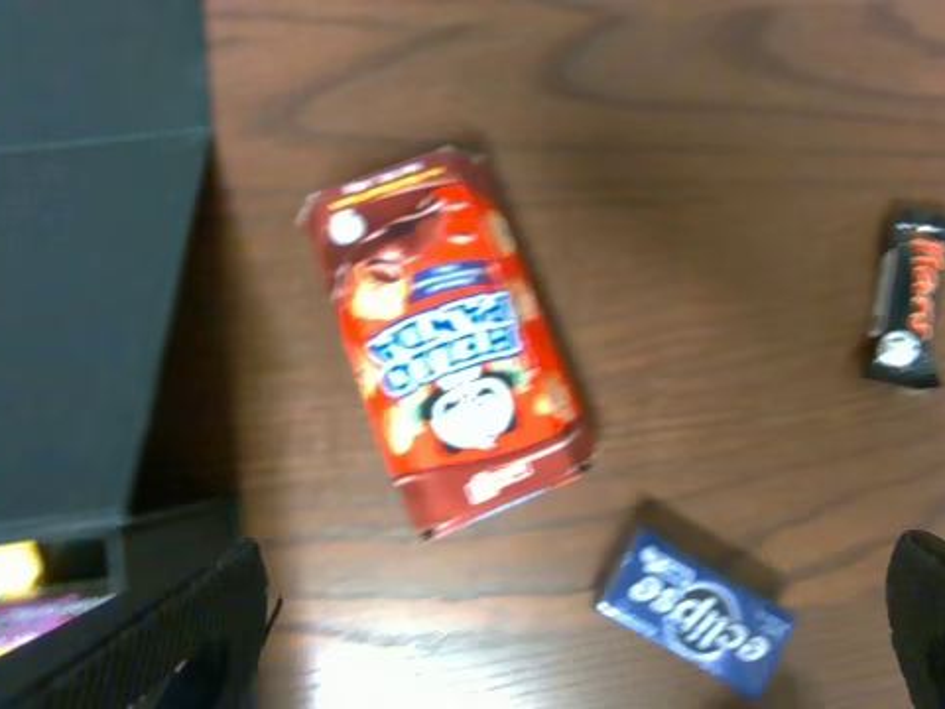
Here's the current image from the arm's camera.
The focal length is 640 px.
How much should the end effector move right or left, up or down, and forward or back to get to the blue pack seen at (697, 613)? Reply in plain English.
0.053 m right, 0.136 m down and 0.123 m forward.

